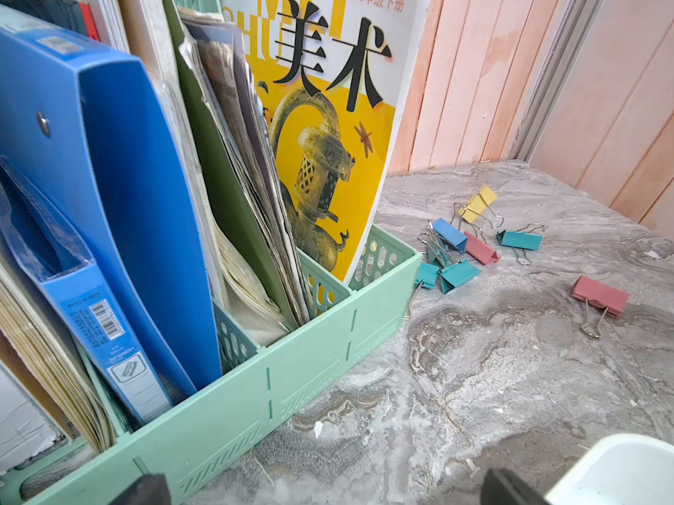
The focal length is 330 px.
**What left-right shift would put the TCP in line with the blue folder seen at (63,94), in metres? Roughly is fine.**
left: 0.08 metres

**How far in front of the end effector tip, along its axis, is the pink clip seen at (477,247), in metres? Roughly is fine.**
0.35 metres

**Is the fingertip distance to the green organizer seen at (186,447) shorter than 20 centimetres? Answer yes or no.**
yes

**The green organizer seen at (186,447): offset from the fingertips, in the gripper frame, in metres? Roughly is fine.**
left: 0.08 metres, down: 0.07 metres, forward: 0.07 metres

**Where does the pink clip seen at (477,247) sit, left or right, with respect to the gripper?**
right

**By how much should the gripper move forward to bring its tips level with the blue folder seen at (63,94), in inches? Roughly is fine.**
2 inches

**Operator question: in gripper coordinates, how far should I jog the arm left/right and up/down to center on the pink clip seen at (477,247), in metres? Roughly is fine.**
right: 0.20 metres, down: 0.06 metres

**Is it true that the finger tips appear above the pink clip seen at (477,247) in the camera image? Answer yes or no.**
no

